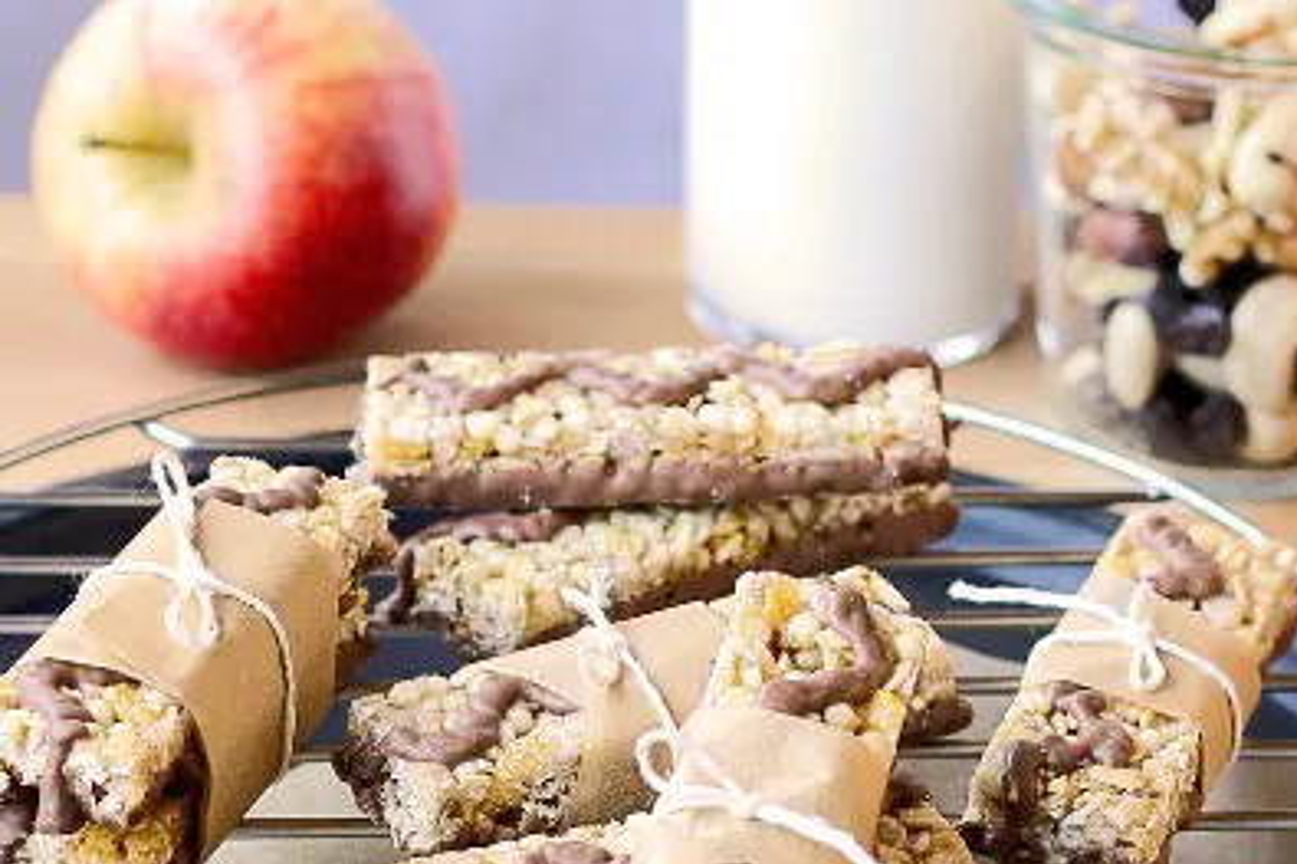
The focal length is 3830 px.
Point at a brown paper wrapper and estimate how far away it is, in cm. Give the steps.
Pixel: (224, 665)
Edge pixels: (162, 514), (267, 783)
Size in pixels = sqrt((267 - 162)^2 + (783 - 514)^2) = 289 px
True size: about 4.3 cm
Distance = focal length * true size / size in pixels = 3830 * 4.3 / 289 = 57.0 cm
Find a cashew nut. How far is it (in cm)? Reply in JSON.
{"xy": [1275, 340], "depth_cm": 69.7}
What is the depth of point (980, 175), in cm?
74.8
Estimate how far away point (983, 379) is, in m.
0.769
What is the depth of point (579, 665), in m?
0.578
